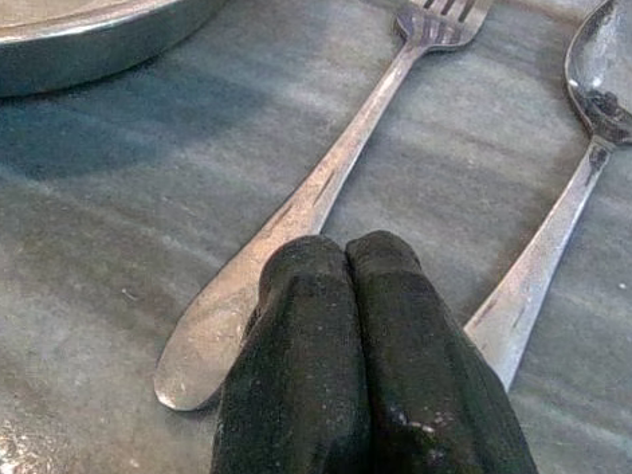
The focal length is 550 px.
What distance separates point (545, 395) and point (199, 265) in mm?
68

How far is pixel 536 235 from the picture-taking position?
4.71 inches

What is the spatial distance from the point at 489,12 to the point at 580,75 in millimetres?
33

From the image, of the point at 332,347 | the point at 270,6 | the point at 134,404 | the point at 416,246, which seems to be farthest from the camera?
the point at 270,6

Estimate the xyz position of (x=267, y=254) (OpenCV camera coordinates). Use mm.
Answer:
(-10, 3, 107)

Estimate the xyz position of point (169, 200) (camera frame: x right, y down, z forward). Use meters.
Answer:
(-0.031, -0.008, 0.111)

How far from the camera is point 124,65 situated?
0.122 m

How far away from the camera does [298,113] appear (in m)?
0.129

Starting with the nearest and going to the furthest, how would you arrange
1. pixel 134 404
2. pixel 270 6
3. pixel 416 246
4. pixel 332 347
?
pixel 332 347 → pixel 134 404 → pixel 416 246 → pixel 270 6

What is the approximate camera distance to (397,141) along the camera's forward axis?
12.9 centimetres

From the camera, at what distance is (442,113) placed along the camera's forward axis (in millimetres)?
137

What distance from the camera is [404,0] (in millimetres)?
159

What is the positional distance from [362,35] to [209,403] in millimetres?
105

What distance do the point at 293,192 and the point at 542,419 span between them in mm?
64

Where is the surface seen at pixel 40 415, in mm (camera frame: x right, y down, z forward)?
(-45, 29, 86)

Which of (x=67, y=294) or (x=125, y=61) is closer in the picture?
(x=67, y=294)

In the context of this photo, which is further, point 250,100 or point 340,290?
point 250,100

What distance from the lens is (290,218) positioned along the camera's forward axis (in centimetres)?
11.2

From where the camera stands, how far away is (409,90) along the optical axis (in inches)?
5.48

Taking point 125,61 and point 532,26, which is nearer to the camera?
point 125,61

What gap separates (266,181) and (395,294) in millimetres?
50

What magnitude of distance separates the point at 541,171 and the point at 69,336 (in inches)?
4.28

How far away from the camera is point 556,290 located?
4.48 inches
